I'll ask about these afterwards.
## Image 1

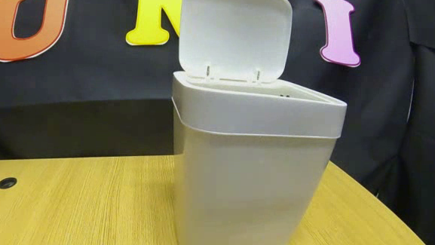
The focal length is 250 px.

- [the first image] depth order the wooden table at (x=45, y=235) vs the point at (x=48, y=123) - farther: the point at (x=48, y=123)
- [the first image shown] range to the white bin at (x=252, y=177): 0.233 m
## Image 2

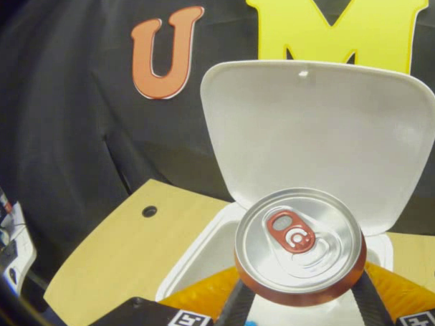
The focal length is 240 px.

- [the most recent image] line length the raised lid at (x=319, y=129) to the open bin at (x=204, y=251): 0.178 m
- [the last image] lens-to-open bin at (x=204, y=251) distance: 0.228 m
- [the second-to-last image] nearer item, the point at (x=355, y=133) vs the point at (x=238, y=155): the point at (x=238, y=155)
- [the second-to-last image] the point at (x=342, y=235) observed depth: 0.373 m
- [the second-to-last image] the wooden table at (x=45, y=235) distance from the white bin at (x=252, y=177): 0.350 m
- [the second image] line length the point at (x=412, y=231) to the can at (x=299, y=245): 0.532 m
